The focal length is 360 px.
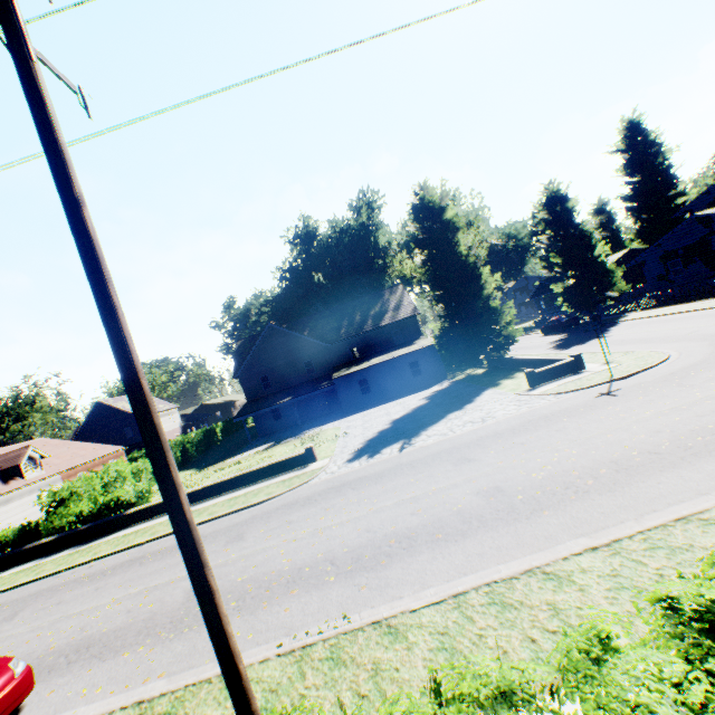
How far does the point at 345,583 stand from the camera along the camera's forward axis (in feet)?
24.6

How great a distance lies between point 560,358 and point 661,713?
19965 mm

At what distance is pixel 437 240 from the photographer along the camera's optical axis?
2817cm

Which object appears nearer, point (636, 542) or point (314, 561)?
point (636, 542)

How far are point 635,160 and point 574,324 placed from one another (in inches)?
1387

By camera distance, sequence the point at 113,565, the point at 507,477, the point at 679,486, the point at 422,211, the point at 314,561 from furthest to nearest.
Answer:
the point at 422,211 → the point at 113,565 → the point at 507,477 → the point at 314,561 → the point at 679,486

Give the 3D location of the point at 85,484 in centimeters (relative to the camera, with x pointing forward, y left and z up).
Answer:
(2188, 1665, -776)

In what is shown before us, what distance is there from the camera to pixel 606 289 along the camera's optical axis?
3938cm

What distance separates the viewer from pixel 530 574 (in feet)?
19.2

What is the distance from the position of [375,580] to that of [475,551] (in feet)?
6.85

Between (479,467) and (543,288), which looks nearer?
(479,467)

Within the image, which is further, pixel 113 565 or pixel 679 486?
pixel 113 565

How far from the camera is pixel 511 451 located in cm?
1130

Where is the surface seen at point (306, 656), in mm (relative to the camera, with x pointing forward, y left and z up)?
(5758, 819, -4813)

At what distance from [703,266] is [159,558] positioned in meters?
43.9

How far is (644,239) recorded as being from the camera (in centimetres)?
5291

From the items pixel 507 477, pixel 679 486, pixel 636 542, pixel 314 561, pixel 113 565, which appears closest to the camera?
pixel 636 542

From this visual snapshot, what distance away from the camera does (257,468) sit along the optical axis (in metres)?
18.4

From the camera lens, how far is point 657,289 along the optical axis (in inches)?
1362

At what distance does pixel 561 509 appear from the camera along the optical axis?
24.5 ft

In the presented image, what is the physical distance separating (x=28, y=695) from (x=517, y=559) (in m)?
9.86

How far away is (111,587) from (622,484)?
589 inches

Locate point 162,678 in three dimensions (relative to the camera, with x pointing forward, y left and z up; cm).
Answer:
(657, 358, -590)
